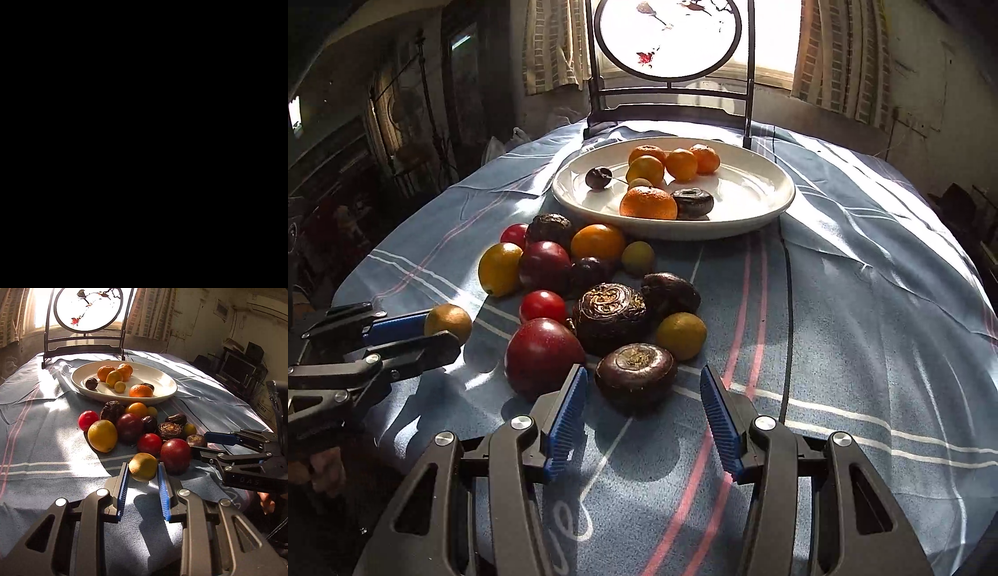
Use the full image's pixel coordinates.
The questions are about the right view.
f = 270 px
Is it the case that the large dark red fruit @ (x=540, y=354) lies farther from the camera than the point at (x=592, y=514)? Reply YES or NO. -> YES
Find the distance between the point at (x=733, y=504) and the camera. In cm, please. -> 9 cm
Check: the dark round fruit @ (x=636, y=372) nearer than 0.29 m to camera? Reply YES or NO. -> YES
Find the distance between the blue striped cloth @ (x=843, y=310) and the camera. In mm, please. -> 162 mm
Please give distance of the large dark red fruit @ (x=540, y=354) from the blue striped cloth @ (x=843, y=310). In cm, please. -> 20 cm
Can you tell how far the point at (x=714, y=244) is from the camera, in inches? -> 9 in
